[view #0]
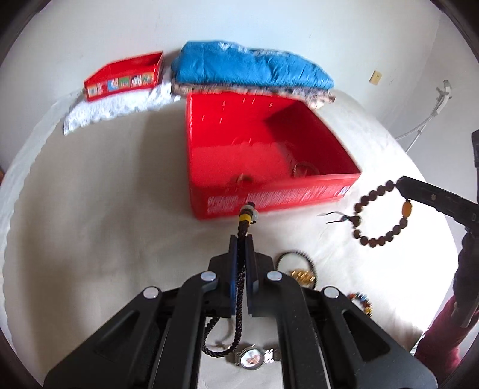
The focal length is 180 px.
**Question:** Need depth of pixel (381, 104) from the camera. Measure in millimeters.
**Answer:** 875 millimetres

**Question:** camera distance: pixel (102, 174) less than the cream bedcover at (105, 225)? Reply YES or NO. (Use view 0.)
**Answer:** NO

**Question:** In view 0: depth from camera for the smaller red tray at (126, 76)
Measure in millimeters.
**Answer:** 333 millimetres

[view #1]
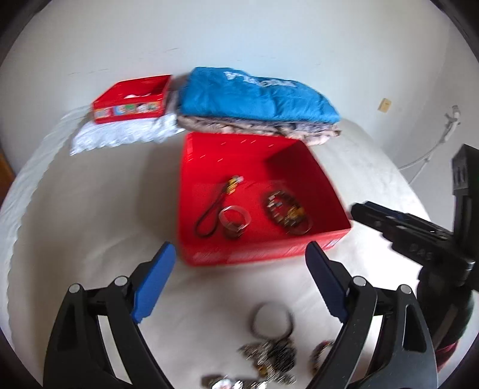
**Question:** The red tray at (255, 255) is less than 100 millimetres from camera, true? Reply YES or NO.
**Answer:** NO

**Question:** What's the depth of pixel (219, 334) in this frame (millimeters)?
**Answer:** 182 millimetres

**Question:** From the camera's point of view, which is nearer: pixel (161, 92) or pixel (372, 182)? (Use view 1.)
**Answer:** pixel (372, 182)

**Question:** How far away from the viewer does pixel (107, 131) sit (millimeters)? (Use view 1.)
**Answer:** 360 millimetres

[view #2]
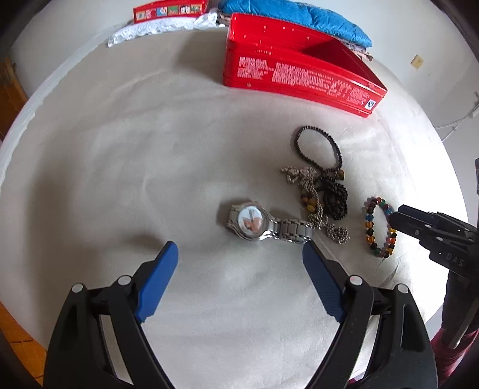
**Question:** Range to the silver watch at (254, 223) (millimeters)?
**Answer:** 141 millimetres

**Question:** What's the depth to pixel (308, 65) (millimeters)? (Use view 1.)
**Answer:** 580 millimetres

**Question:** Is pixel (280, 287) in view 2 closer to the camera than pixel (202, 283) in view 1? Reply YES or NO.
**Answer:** YES

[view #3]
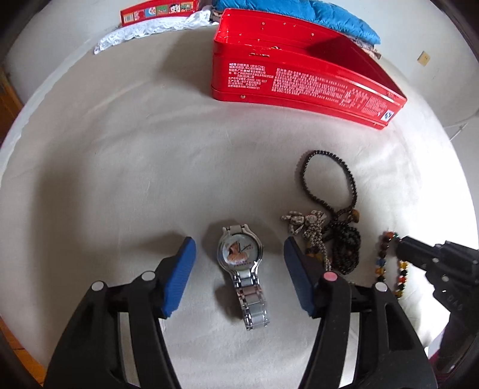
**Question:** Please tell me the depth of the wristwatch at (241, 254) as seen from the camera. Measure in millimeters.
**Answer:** 112 millimetres

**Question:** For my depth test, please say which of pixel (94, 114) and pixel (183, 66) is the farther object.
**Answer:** pixel (183, 66)

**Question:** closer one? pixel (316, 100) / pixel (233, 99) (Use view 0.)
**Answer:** pixel (233, 99)

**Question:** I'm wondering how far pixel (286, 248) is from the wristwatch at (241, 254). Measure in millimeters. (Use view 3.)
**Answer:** 29 millimetres

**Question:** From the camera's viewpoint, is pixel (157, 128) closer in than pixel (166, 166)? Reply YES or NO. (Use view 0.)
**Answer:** NO

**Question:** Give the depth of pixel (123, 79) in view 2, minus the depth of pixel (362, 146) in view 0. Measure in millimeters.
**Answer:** -222 millimetres

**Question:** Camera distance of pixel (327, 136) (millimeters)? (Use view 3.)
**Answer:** 172 millimetres

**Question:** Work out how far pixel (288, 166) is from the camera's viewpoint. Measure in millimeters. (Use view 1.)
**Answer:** 408 millimetres

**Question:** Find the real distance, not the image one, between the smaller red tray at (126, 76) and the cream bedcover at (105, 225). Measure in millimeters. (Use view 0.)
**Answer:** 396 millimetres

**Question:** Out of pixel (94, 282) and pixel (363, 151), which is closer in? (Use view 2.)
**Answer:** pixel (94, 282)

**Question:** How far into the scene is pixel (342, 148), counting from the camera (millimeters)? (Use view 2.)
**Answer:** 194 millimetres

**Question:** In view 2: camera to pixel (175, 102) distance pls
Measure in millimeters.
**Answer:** 186 millimetres

